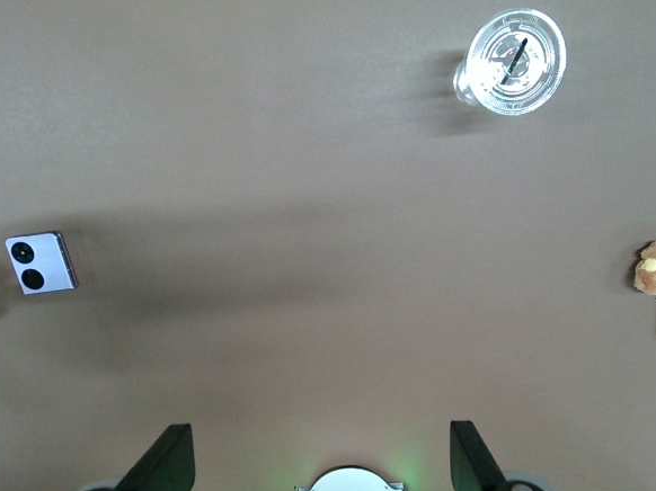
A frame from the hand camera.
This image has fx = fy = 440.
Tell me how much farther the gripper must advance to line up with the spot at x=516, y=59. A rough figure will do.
About 28 cm, forward only.
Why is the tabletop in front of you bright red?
The surface isn't bright red; it's a plain greyish-brown.
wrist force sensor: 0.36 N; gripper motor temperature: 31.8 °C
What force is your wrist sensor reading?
My wrist force sensor reads 0.36 N.
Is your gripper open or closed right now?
It's open.
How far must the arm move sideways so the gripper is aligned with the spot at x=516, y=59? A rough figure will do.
Roughly 17 cm right for the spot at x=516, y=59.
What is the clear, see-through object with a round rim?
It looks like a clear glass or cup.
